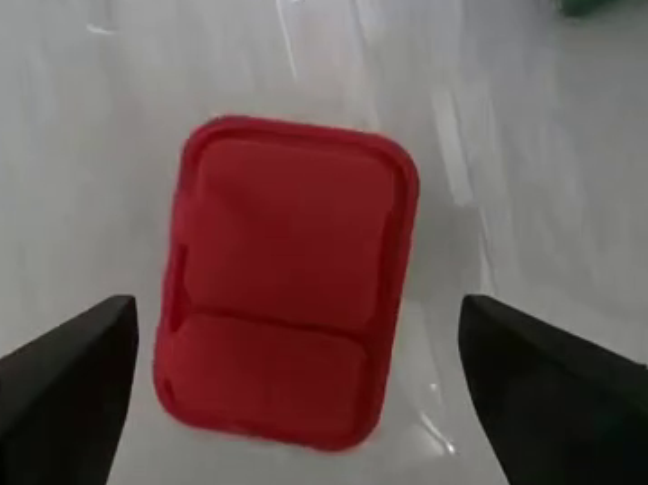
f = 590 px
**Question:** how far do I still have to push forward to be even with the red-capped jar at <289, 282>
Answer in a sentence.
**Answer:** Counting only the direction the gripper points, the red-capped jar at <289, 282> is ahead of the jaw tips by 6 mm.

